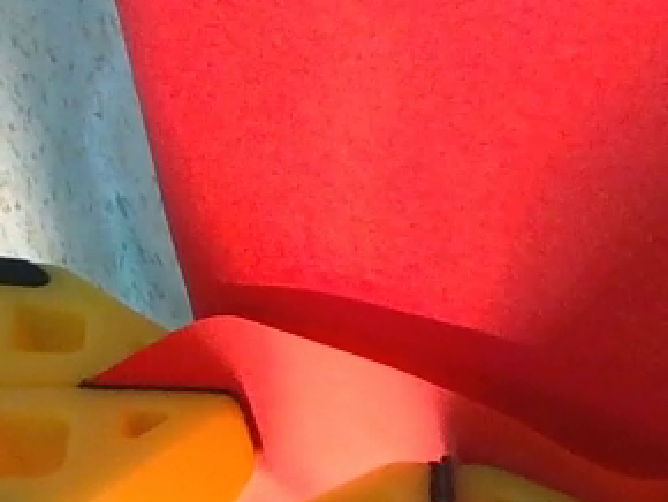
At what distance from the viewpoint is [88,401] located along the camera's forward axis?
12.5 cm

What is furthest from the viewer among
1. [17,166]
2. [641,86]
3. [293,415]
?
[17,166]

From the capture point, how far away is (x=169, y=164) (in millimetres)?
139

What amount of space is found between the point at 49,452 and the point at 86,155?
2.56 inches

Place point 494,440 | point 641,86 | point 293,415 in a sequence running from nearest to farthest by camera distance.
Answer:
point 641,86 → point 494,440 → point 293,415

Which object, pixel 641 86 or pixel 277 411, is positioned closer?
pixel 641 86

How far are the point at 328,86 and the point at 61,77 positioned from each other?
0.295ft

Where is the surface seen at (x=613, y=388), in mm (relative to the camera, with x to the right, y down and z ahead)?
(23, 11, 74)

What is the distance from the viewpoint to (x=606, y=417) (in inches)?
3.00

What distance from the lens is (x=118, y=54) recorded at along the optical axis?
0.476ft

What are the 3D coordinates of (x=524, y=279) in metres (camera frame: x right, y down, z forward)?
(0.017, 0.003, 0.080)

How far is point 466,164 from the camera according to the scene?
0.270 feet

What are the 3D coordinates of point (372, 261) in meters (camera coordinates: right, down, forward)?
(0.004, 0.001, 0.100)

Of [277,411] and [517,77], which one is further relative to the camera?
[277,411]

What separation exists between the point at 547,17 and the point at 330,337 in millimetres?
54

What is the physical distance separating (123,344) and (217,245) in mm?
20

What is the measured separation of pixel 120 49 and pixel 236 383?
0.183 feet

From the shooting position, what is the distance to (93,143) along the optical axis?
0.166 m

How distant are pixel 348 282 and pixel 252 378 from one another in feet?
0.092

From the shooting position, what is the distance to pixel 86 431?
121 mm

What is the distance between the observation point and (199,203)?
13.4 centimetres

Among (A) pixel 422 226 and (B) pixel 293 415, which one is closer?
(A) pixel 422 226

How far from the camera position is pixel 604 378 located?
0.075 meters
